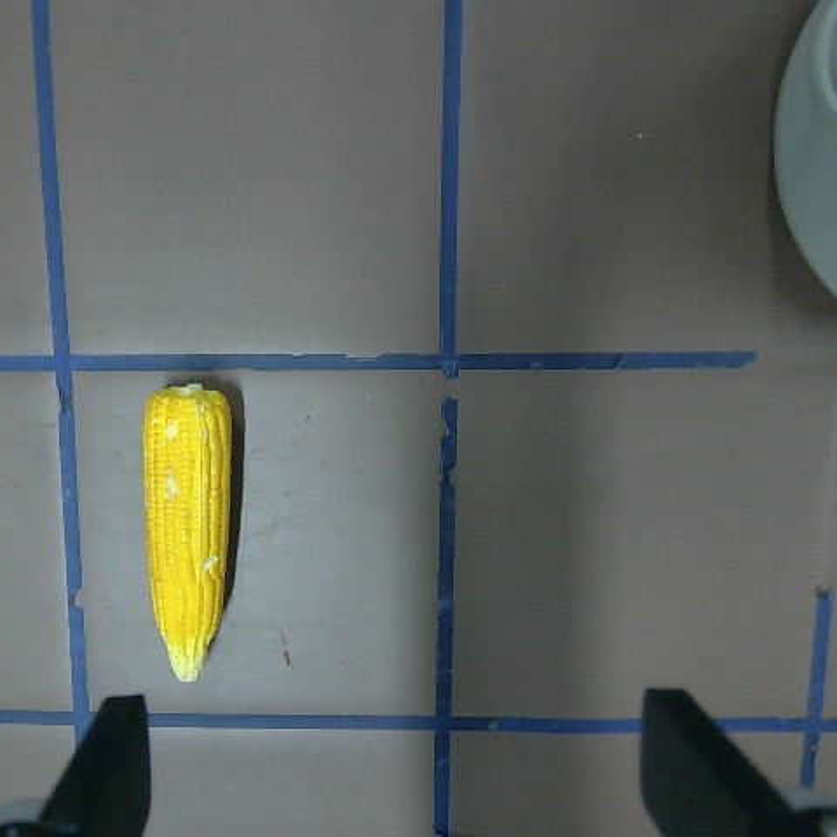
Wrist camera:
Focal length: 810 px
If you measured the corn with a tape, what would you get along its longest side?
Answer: 7.4 inches end to end.
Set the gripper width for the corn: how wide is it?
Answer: 1.9 inches or so.
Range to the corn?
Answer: The corn sits about 18.4 inches away.
